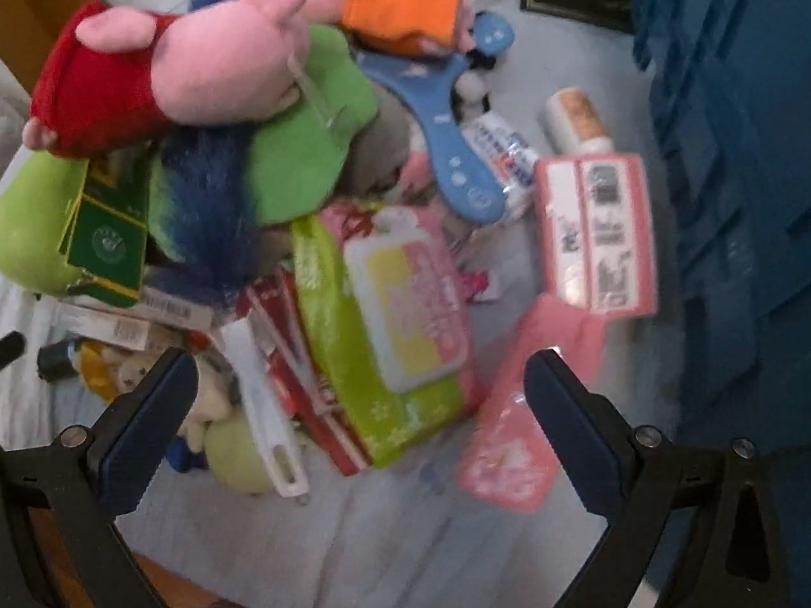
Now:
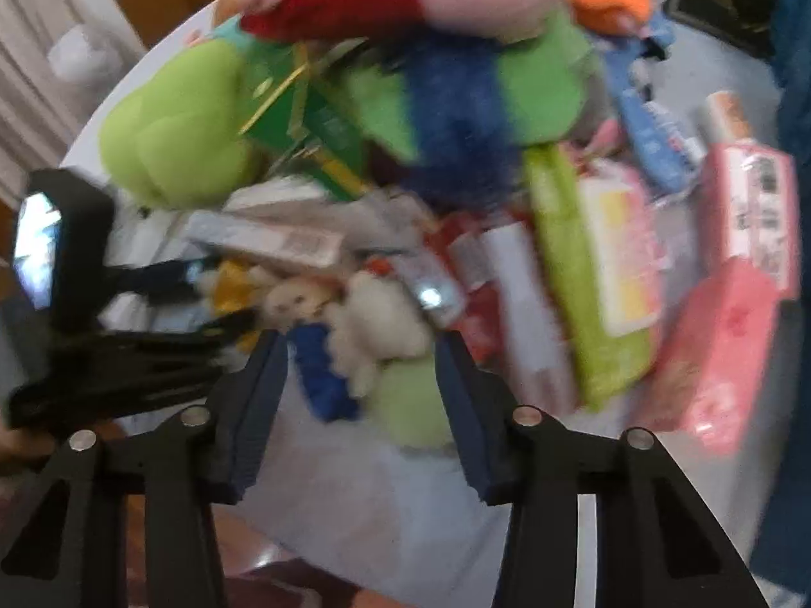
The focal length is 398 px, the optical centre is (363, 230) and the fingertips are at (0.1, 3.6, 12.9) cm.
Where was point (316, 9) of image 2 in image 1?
[84, 137]
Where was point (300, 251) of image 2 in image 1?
[125, 337]
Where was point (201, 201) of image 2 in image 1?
[64, 293]
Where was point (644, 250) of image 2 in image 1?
[439, 296]
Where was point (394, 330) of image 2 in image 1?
[202, 398]
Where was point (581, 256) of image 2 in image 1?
[339, 327]
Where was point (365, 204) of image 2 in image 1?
[149, 299]
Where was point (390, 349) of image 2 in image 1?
[204, 413]
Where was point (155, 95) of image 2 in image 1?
[12, 205]
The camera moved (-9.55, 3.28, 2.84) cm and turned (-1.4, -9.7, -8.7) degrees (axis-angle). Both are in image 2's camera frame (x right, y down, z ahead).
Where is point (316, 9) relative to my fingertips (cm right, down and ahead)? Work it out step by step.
Match in image 1: (84, 137)
Lens distortion: too large to triangulate
Depth: about 18.5 cm
Right of the camera: about -2.4 cm
Down from the camera: about -11.6 cm
From the fingertips = (right, down, depth) - fingertips = (-2.4, -11.6, 18.5) - (0.1, 3.6, 12.9) = (-2.5, -15.2, 5.6) cm
Between the fingers? no
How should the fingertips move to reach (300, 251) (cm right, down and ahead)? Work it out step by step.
Match in image 1: (125, 337)
Lens distortion: too large to triangulate
Depth: about 24.1 cm
Right of the camera = (x - centre x) * depth / focal length = (300 - 363) * 24.1 / 398 = -3.8 cm
Down from the camera = (y - centre y) * depth / focal length = (251 - 230) * 24.1 / 398 = 1.3 cm
From the fingertips = (right, down, depth) - fingertips = (-3.8, 1.3, 24.1) - (0.1, 3.6, 12.9) = (-3.9, -2.3, 11.2) cm
Between the fingers? no
